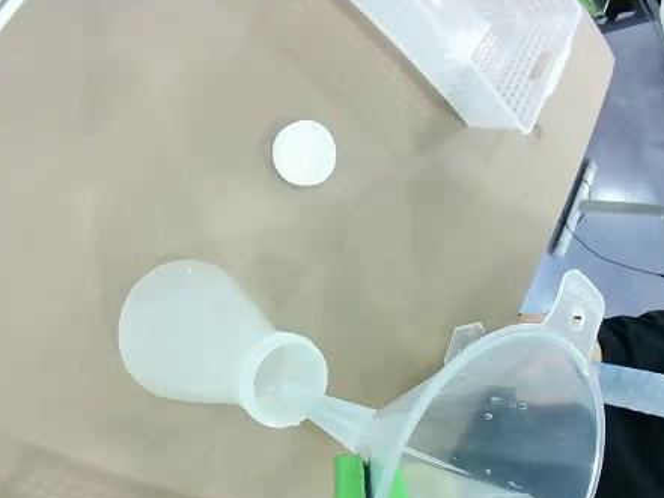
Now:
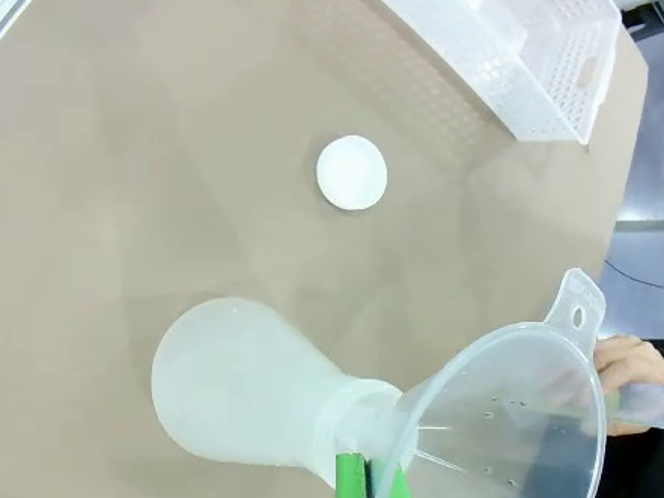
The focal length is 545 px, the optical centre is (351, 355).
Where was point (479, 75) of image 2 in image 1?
[433, 67]
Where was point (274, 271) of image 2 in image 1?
[231, 238]
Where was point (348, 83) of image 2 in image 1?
[308, 72]
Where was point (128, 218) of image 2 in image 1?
[105, 189]
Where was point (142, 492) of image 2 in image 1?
[107, 426]
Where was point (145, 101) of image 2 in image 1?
[124, 87]
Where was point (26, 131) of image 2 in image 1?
[20, 112]
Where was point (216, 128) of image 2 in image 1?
[185, 111]
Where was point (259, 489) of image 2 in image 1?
[209, 429]
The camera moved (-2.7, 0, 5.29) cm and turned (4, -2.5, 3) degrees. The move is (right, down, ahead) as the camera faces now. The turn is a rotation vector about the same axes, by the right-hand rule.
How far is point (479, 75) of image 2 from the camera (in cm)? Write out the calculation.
Match in image 1: (433, 67)
Lens distortion: too large to triangulate
Depth ≈ 42.3 cm
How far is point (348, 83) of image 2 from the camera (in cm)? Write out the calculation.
Match in image 1: (308, 72)
Lens distortion: too large to triangulate
Depth ≈ 37.8 cm
